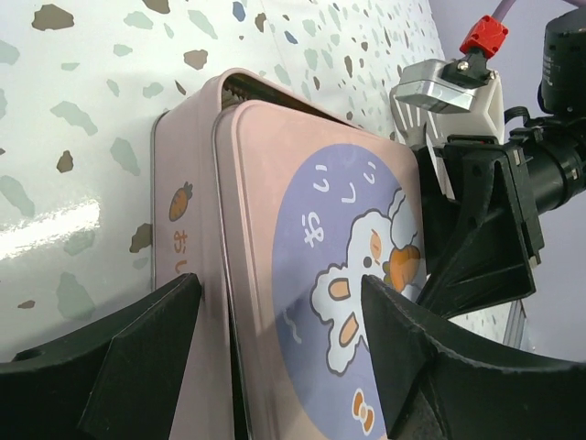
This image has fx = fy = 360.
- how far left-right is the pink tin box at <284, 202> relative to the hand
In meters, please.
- Right 0.002 m
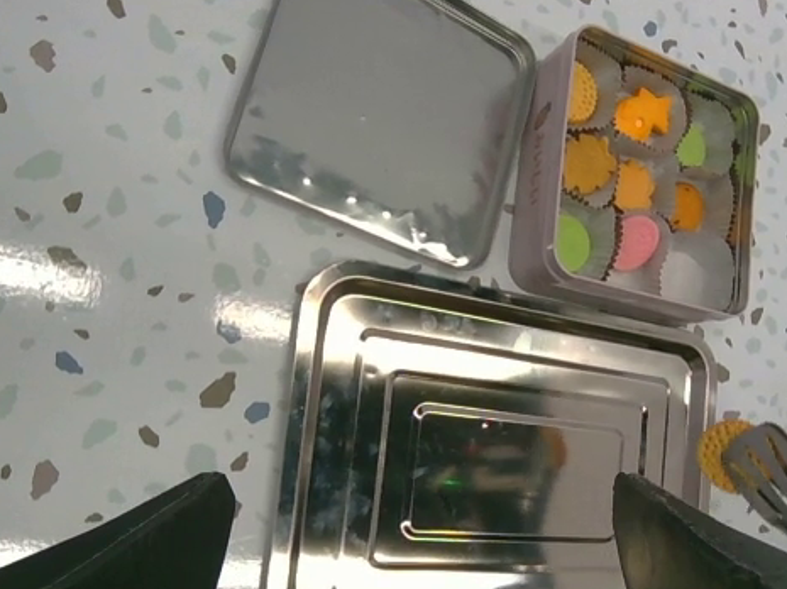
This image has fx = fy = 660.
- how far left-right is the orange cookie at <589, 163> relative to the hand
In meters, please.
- Right 0.108 m
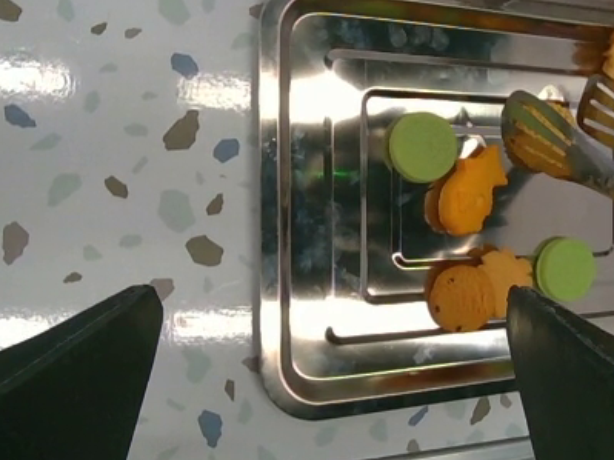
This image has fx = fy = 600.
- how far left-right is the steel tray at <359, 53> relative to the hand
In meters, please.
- Right 0.007 m
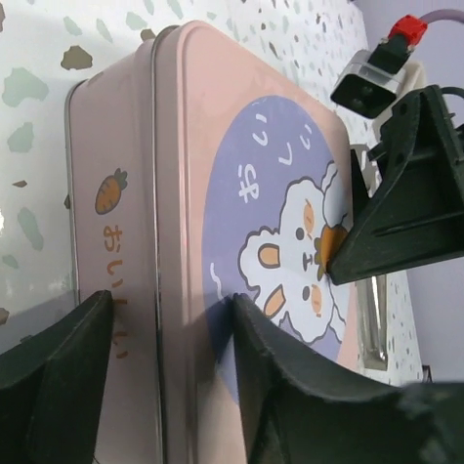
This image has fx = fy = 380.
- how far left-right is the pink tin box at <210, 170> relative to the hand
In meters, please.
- Right 0.015 m
